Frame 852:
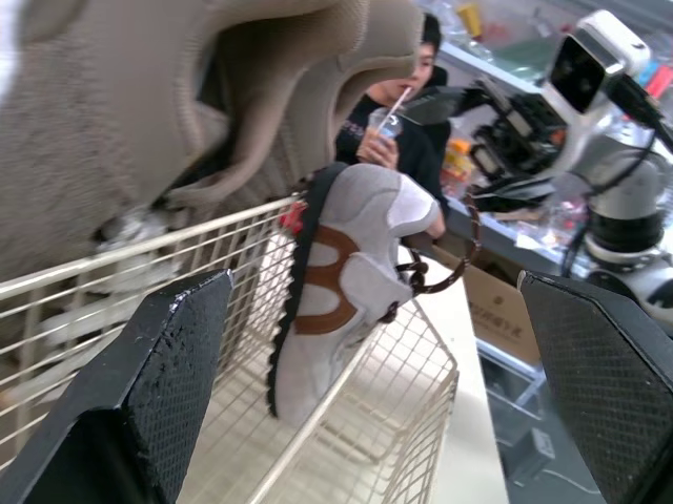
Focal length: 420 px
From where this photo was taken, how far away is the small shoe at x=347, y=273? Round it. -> 0.21 m.
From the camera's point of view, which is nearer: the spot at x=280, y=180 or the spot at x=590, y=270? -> It looks like the spot at x=280, y=180 is nearer.
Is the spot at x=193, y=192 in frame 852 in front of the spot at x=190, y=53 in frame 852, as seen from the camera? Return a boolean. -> False
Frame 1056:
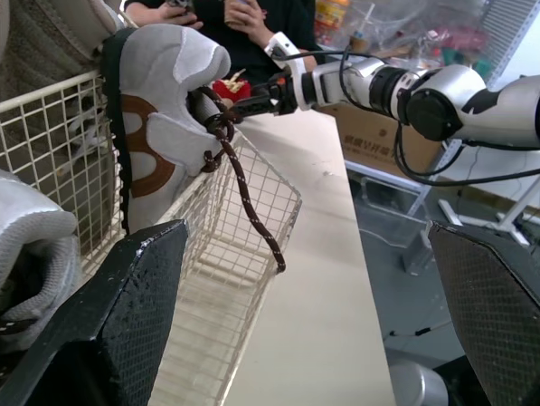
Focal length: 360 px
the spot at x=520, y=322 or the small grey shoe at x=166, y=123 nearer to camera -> The spot at x=520, y=322 is nearer the lens.
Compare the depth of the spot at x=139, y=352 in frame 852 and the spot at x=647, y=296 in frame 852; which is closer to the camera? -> That would be the spot at x=139, y=352 in frame 852.
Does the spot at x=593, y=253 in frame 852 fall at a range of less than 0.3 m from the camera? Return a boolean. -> False
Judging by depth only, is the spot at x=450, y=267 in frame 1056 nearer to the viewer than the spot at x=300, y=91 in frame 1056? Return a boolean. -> True
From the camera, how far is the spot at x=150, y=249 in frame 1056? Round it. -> Close to 0.07 m.
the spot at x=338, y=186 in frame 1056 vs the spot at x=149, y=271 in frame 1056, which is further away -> the spot at x=338, y=186 in frame 1056
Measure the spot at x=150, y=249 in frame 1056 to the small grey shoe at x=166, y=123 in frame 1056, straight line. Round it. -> I'd say 0.13 m.
